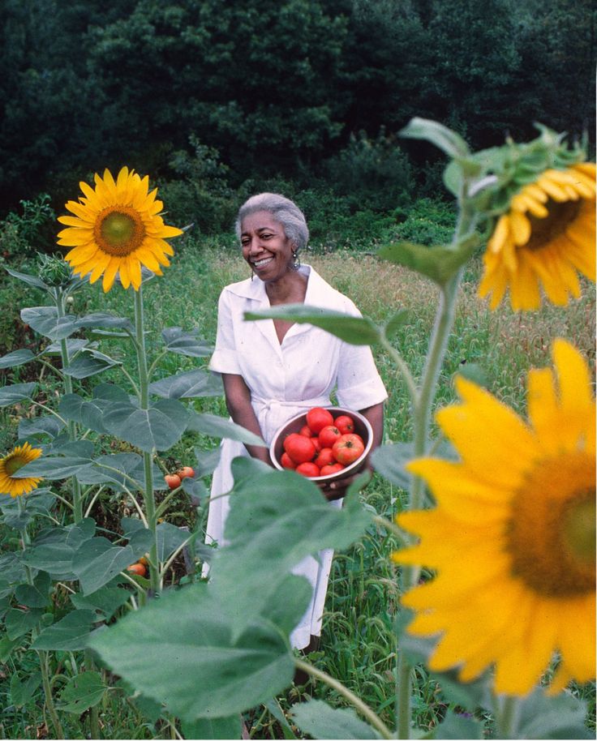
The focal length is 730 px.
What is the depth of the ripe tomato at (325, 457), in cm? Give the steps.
Opposite edges: (314, 461), (332, 454)
Physical span: about 4.4 cm
Span in the image = sqrt((332 - 314)^2 + (461 - 454)^2) = 19 px
Distance = focal length * physical span / span in the image = 730 * 4.4 / 19 = 169.1 cm
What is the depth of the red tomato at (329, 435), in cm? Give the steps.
Opposite edges: (318, 435), (341, 435)
Physical span: about 5.3 cm
Span in the image = 341 - 318 = 23 px
Distance = focal length * physical span / span in the image = 730 * 5.3 / 23 = 168.2 cm
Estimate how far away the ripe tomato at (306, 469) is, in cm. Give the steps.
Opposite edges: (295, 469), (319, 470)
Physical span: about 5.3 cm
Span in the image = sqrt((319 - 295)^2 + (470 - 469)^2) = 24 px
Distance = focal length * physical span / span in the image = 730 * 5.3 / 24 = 161.2 cm
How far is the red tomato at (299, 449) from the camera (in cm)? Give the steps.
Opposite edges: (284, 449), (315, 449)
Physical span: about 7.2 cm
Span in the image = 315 - 284 = 31 px
Distance = focal length * physical span / span in the image = 730 * 7.2 / 31 = 169.5 cm
